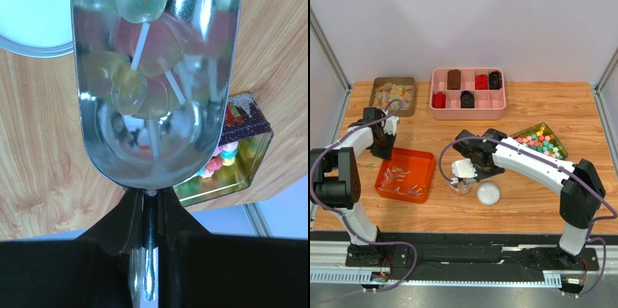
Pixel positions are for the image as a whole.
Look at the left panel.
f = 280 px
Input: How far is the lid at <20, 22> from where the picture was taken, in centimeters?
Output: 17 cm
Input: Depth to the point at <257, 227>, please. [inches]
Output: 30 in
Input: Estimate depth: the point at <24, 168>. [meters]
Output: 0.33 m
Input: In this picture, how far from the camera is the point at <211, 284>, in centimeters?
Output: 3 cm
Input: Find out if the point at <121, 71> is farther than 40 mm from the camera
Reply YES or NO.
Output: YES
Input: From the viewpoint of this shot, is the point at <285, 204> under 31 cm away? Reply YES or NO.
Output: NO
